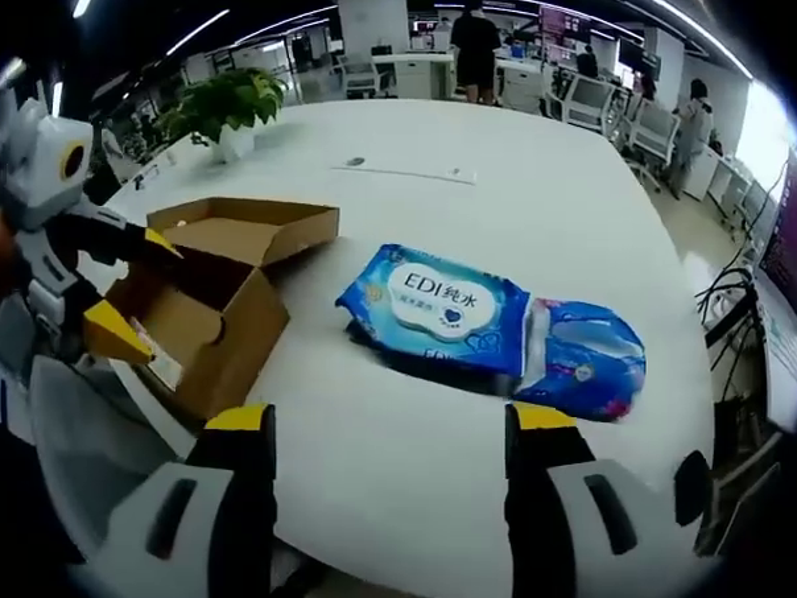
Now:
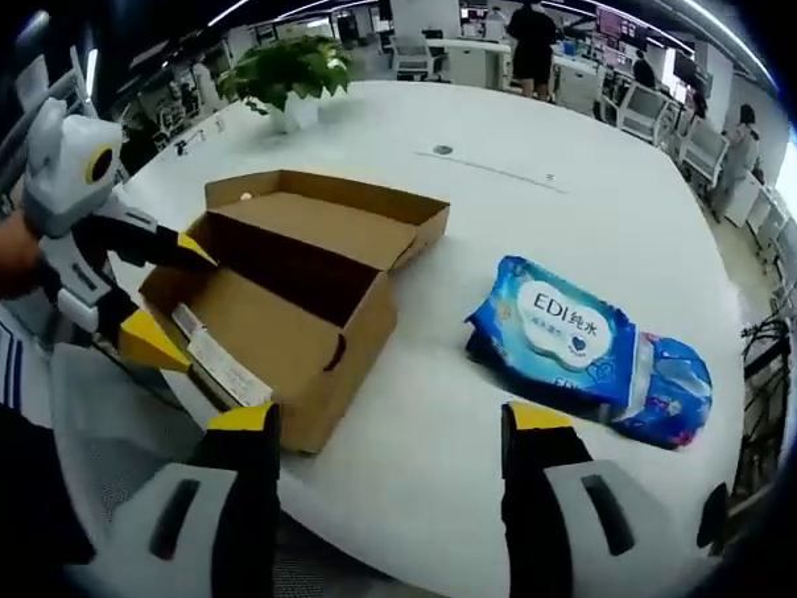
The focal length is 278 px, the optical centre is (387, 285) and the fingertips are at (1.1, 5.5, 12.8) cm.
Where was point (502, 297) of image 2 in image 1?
[372, 282]
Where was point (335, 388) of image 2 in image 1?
[223, 367]
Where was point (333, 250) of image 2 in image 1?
[228, 256]
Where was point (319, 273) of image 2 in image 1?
[225, 278]
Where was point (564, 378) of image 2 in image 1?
[434, 348]
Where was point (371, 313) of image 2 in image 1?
[250, 303]
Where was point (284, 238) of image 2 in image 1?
[199, 252]
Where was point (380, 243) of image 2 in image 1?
[259, 245]
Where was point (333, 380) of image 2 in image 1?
[220, 358]
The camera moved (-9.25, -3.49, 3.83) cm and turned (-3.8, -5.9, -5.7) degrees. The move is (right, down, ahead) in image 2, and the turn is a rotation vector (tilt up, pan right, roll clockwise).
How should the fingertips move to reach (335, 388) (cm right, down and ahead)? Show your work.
Same point in image 1: (223, 367)
Lens distortion: too large to triangulate
Depth ≈ 20.2 cm
Right of the camera ≈ -4.0 cm
Down from the camera ≈ 8.0 cm
From the fingertips = (right, down, depth) - fingertips = (-4.0, 8.0, 20.2) - (1.1, 5.5, 12.8) = (-5.1, 2.5, 7.4) cm
Between the fingers? no
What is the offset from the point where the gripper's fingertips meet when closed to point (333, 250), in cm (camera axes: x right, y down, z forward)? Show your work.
Same point in image 1: (228, 256)
Lens distortion: too large to triangulate
Depth ≈ 24.1 cm
Right of the camera = (x - centre x) × depth / focal length = (333 - 387) × 24.1 / 278 = -4.7 cm
Down from the camera = (y - centre y) × depth / focal length = (250 - 285) × 24.1 / 278 = -3.0 cm
From the fingertips = (right, down, depth) - fingertips = (-4.7, -3.0, 24.1) - (1.1, 5.5, 12.8) = (-5.8, -8.5, 11.3) cm
Between the fingers? no
